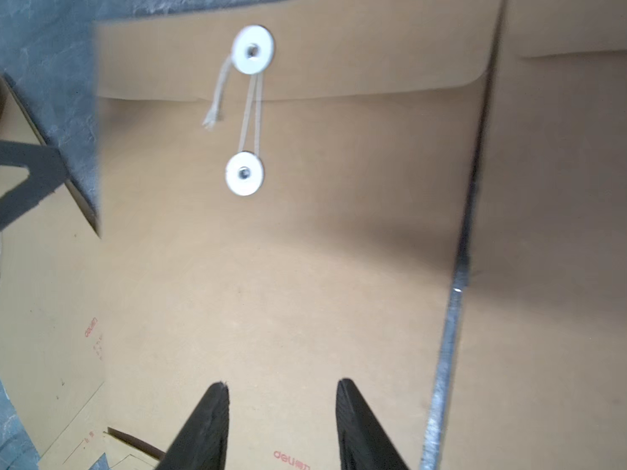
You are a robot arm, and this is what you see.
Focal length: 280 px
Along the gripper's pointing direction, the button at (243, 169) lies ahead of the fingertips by 12.4 cm.
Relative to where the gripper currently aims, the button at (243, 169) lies 2.6 cm to the left and 4.6 cm up.
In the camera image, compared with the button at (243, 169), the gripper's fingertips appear lower.
